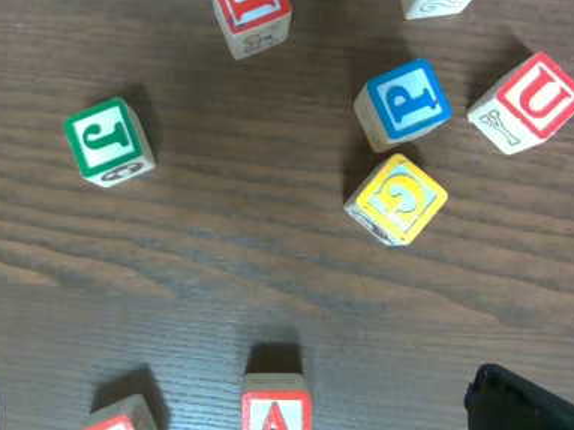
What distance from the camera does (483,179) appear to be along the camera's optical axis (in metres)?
0.26

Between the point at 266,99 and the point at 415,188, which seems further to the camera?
the point at 266,99

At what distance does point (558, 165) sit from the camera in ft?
0.85

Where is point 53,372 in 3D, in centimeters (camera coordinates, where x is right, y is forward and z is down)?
(-11.8, 23.2, 8.0)

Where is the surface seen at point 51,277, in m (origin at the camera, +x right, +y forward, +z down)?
(-0.120, 0.235, 0.032)

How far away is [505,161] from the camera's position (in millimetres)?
257

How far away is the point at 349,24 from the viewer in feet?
0.84

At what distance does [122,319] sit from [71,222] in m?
0.06

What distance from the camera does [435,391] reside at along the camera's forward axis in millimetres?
246

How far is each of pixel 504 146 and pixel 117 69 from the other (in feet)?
0.65

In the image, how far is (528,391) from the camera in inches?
3.30

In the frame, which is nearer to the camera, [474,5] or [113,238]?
[113,238]

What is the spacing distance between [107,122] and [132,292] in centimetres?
8.5

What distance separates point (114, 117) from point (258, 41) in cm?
7.9

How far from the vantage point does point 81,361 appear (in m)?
0.23

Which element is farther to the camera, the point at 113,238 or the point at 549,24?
the point at 549,24

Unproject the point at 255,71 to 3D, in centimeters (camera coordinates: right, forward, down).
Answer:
(-1.7, 25.1, -7.4)

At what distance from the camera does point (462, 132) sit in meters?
0.26

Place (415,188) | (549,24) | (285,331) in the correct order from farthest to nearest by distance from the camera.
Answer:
1. (549,24)
2. (285,331)
3. (415,188)

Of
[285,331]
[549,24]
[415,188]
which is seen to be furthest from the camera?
[549,24]

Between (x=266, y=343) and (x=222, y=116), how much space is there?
0.383ft

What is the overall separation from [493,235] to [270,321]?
11.8cm

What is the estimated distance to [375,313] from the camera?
0.25m
